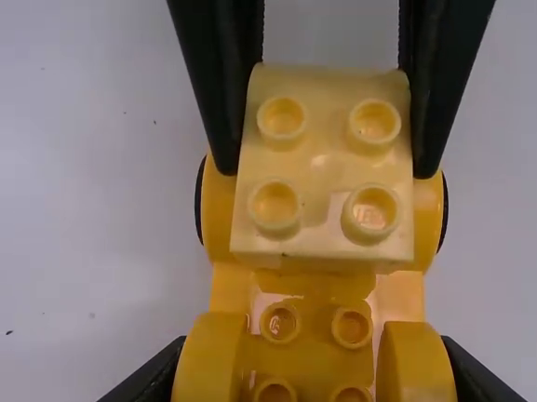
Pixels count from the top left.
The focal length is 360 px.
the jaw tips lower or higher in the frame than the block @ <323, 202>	lower
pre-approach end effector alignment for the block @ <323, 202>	right: 0.003 m, then up: 0.048 m
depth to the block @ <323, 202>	0.065 m
